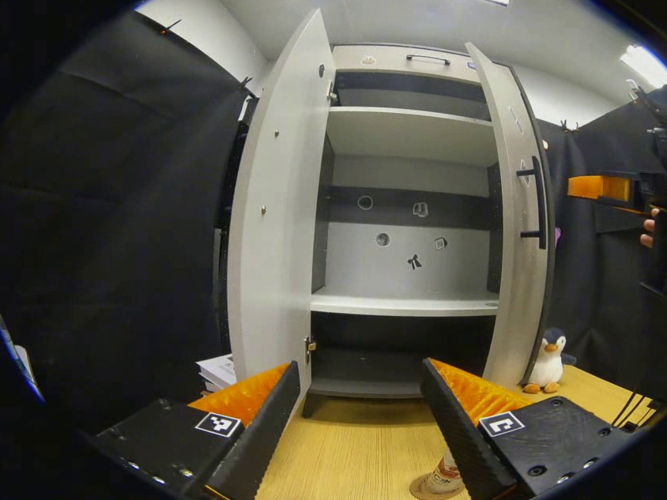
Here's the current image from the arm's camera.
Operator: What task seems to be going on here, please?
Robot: A gripper seems to be positioned in front of an open cabinet, perhaps to work with its doors or shelves.
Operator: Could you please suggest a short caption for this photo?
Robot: Robot grippers facing an open cabinet
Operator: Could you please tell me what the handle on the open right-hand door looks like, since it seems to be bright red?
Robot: It's actually black, and bar-shaped.
Operator: From where this photo was taken, how far away is the penguin toy near (549, 362)? (Unit: millimetres) No need to be exact. Leave out the unit.
Robot: 436
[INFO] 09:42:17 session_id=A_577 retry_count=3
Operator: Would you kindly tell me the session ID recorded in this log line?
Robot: A_577
